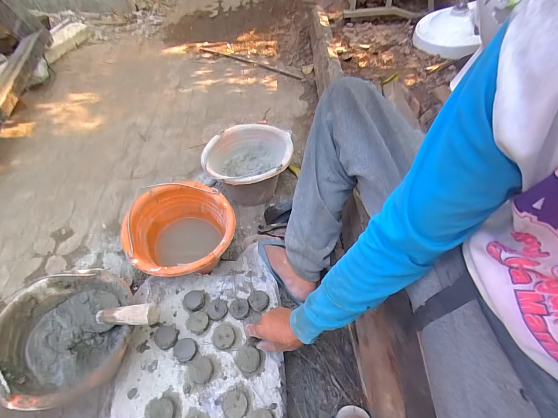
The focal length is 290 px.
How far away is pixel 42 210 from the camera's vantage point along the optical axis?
899 mm

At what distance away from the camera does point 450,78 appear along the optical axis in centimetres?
132.4

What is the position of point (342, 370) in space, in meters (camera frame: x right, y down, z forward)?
(0.135, 0.349, 0.617)

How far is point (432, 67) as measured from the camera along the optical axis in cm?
137.1

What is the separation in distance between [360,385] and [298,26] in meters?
1.810

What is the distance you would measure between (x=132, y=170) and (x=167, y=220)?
1.224ft

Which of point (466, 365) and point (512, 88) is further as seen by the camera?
point (466, 365)

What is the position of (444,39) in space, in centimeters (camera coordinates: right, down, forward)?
(75.6, -77.5, 138.6)

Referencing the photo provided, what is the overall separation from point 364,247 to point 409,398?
0.288 metres

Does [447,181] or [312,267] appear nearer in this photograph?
[447,181]

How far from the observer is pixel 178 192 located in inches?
29.35

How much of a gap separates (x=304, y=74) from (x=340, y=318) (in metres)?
1.248

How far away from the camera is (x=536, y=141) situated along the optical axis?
0.725 ft

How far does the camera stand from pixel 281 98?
1.300 metres

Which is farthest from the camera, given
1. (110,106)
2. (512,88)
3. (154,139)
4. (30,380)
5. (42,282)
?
(110,106)

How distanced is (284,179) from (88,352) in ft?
2.282

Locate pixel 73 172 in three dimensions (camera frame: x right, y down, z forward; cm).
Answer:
(-73.0, -12.8, 100.7)

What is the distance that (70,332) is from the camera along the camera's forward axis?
582 millimetres

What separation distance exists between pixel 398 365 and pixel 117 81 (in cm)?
169.9

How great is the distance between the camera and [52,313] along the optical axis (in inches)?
23.33

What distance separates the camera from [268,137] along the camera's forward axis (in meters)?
0.925

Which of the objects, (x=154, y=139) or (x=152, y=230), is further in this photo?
(x=154, y=139)

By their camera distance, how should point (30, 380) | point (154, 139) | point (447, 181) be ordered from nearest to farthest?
point (447, 181) < point (30, 380) < point (154, 139)
